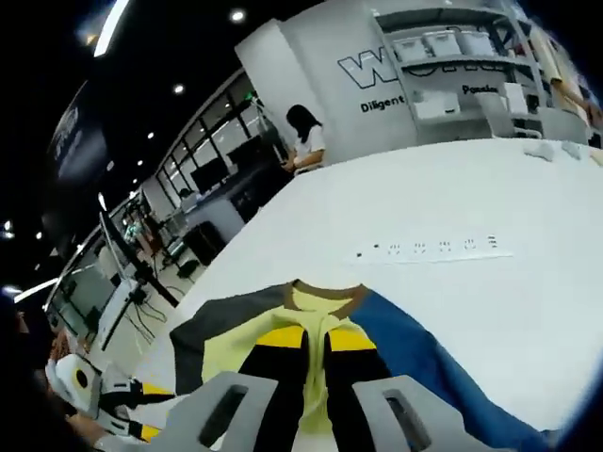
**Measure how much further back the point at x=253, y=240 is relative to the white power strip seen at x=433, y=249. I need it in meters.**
Close to 0.30 m.

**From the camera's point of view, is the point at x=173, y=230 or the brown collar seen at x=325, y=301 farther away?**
The point at x=173, y=230 is deeper.

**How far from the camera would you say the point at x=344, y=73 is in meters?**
I'd say 1.74 m.

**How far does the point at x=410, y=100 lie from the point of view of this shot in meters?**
It's about 1.25 m away.

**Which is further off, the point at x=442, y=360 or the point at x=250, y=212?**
The farther one is the point at x=250, y=212.

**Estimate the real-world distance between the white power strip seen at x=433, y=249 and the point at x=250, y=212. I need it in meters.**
2.02 m

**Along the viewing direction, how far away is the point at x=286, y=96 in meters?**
That's 1.91 m.

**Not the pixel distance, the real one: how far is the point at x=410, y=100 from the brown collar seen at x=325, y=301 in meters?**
I'd say 1.77 m.

